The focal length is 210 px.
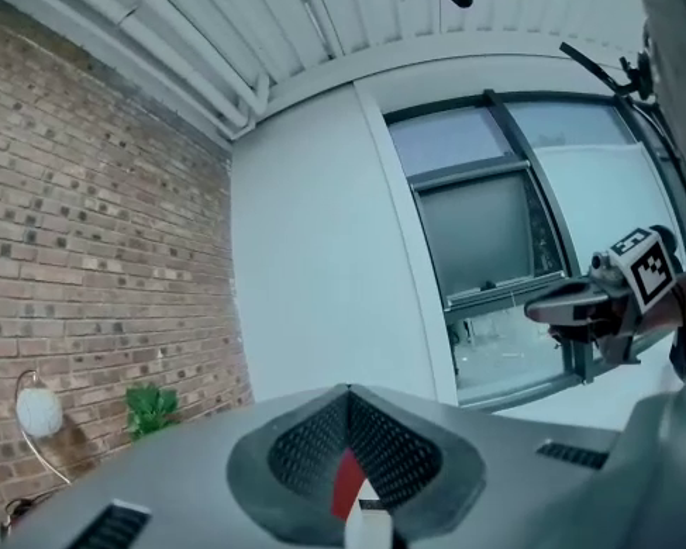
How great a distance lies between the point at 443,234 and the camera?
1.375 metres

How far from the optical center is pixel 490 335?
125.2 cm

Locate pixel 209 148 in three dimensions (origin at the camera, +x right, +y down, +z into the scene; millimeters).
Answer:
(-953, -905, 1263)

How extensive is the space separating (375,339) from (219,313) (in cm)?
88.4

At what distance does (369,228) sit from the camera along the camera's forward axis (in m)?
1.085

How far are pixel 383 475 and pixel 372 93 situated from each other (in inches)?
74.04

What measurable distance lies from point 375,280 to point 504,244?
1.082 metres

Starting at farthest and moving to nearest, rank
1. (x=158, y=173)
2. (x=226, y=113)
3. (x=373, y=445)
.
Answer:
1. (x=226, y=113)
2. (x=158, y=173)
3. (x=373, y=445)

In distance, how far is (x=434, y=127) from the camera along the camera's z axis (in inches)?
56.58

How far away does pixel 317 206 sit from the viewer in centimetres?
119.2

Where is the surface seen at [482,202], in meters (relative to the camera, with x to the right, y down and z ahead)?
(0.959, -0.507, 1.282)

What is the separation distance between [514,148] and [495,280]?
3.323ft

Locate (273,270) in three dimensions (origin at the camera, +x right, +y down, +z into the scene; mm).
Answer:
(-406, -22, 1226)

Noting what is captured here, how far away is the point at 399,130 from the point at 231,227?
4.900ft

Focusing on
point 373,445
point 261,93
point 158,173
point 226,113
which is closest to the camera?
point 373,445

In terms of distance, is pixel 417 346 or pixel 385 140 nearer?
pixel 417 346

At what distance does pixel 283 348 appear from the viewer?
114.8cm

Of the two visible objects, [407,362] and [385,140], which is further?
[385,140]

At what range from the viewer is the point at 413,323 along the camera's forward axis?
37.97 inches

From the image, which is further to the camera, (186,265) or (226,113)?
(226,113)

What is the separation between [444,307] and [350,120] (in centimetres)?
132.8

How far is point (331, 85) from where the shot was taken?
1.244 meters

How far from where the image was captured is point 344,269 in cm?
109.6
